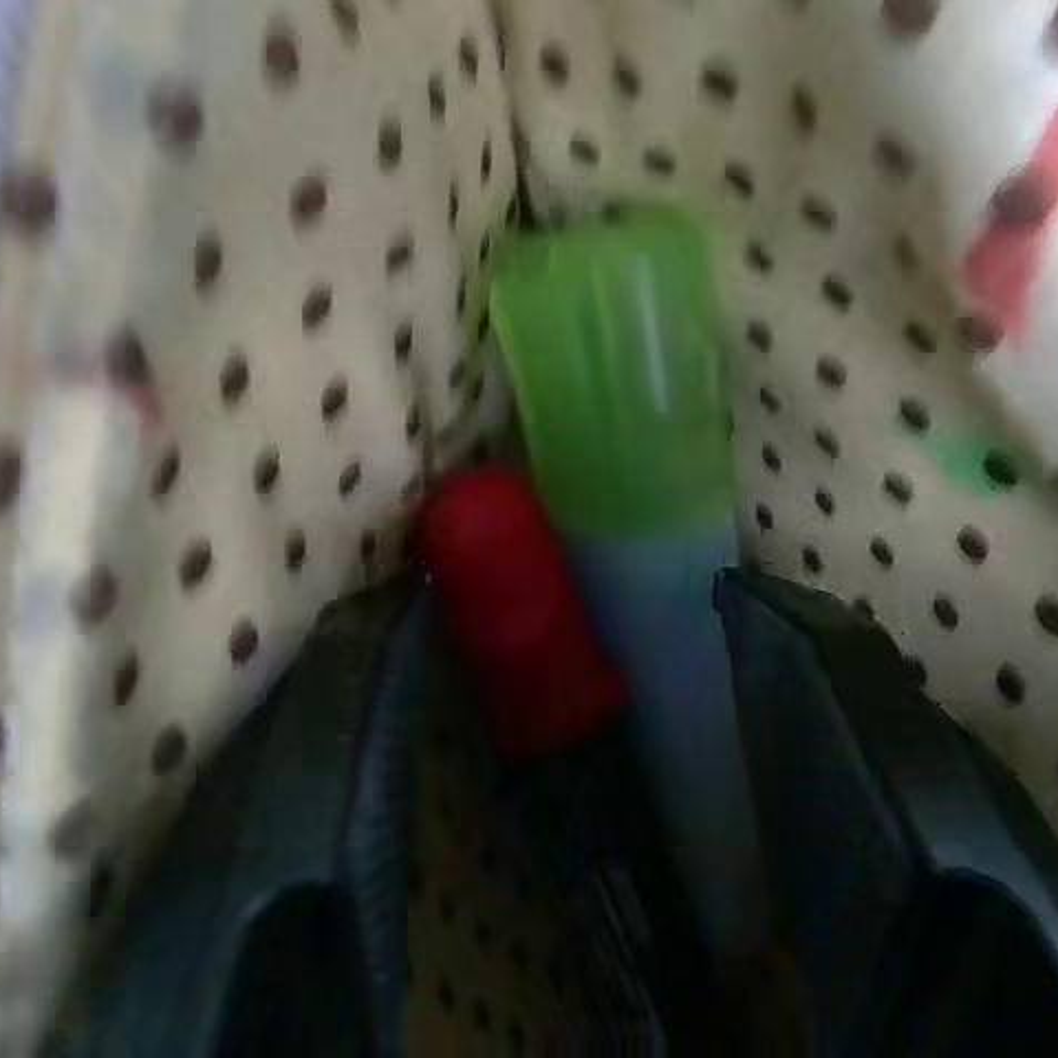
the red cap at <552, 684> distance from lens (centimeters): 9.9
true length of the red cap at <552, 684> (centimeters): 3.4
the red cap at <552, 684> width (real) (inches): 0.6
